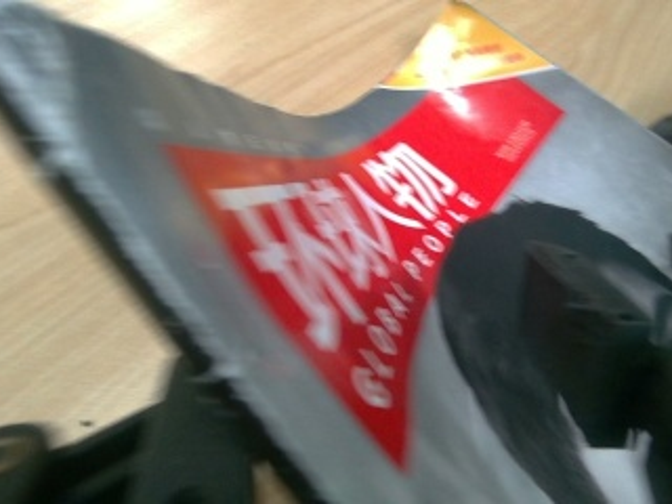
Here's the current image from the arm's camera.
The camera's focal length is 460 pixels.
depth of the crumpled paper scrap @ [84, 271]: crumpled paper scrap not visible
measured distance the surface at [511, 360] to the surface at [439, 282]: 2.9 cm
magazine in frame: yes
